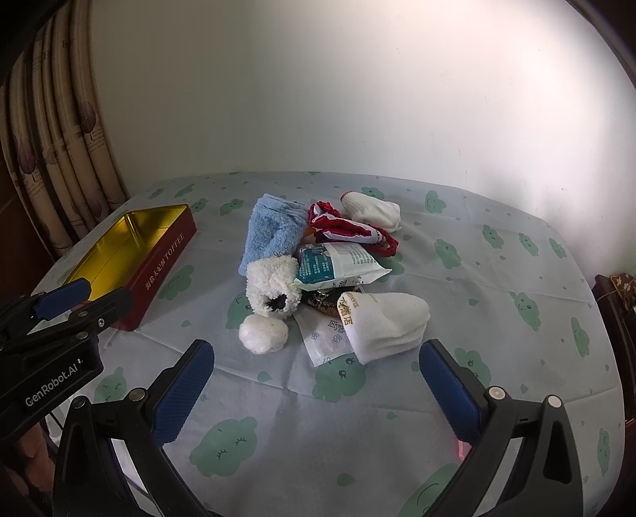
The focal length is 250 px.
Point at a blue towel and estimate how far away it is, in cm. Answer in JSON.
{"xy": [277, 227], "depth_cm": 28.5}
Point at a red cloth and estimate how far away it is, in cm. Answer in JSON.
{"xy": [332, 227], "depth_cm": 29.3}
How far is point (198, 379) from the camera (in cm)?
8.9
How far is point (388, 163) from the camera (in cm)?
47.2
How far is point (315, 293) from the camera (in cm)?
24.5
